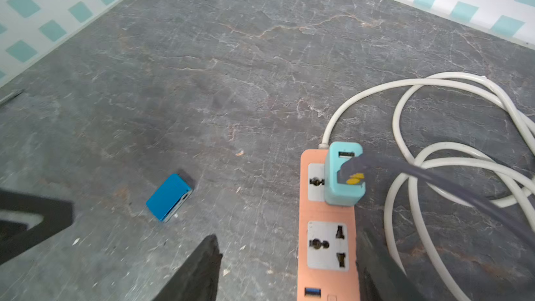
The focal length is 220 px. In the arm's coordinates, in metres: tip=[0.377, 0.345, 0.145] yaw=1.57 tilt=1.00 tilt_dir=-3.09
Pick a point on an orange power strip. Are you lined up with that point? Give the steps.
Orange power strip: at (328, 283)
Where the gripper would land, going straight down: (294, 260)
Gap right in the image: about 0.028 m
Gap up in the image: about -0.016 m
Image right, in the arm's axes = (cos(yaw), sin(yaw)) = (cos(1.57), sin(1.57)) = (0.001, 1.000)
Image up, in the arm's axes = (-sin(yaw), cos(yaw)) = (-1.000, 0.001)
Move = gap right * image right + gap up * image up = 0.028 * (0.001, 1.000) + (-0.016) * (-1.000, 0.001) = (0.016, 0.028) m
Target = tip + move = (0.377, 0.345) + (0.016, 0.028) = (0.393, 0.373) m
Length of the move = sqrt(0.016^2 + 0.028^2) = 0.032 m
Lined up (within 0.02 m)? 0.032 >= 0.02, so no
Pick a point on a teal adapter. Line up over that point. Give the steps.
Teal adapter: at (341, 194)
Where the gripper would land, going straight down: (294, 260)
Gap right in the image: about 0.038 m
Gap up in the image: about 0.037 m
Image right, in the arm's axes = (cos(yaw), sin(yaw)) = (cos(1.57), sin(1.57)) = (0.001, 1.000)
Image up, in the arm's axes = (-sin(yaw), cos(yaw)) = (-1.000, 0.001)
Move = gap right * image right + gap up * image up = 0.038 * (0.001, 1.000) + 0.037 * (-1.000, 0.001) = (-0.037, 0.038) m
Target = tip + move = (0.377, 0.345) + (-0.037, 0.038) = (0.340, 0.383) m
Length of the move = sqrt((-0.037)^2 + 0.038^2) = 0.053 m
Lined up to begin with (within 0.02 m)? 0.053 >= 0.02, so no
